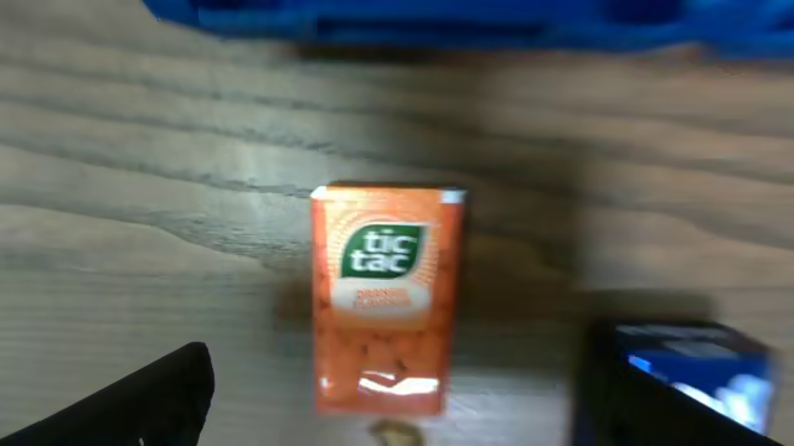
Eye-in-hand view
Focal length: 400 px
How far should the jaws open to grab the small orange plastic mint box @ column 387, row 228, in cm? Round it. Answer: Best guess: 4 centimetres.
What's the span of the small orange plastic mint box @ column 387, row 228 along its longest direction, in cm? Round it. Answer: I make the small orange plastic mint box @ column 387, row 228 about 6 centimetres.
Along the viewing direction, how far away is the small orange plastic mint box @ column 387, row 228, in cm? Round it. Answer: I'd estimate 10 centimetres.
